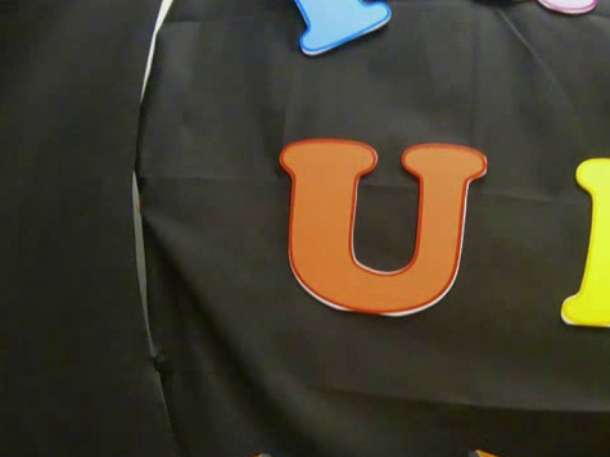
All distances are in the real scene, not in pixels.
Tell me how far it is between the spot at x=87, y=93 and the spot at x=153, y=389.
62.1cm
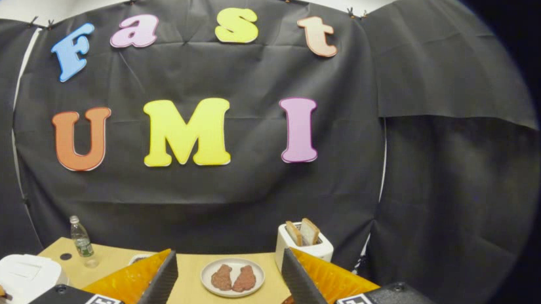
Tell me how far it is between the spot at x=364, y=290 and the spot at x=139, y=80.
97.1cm
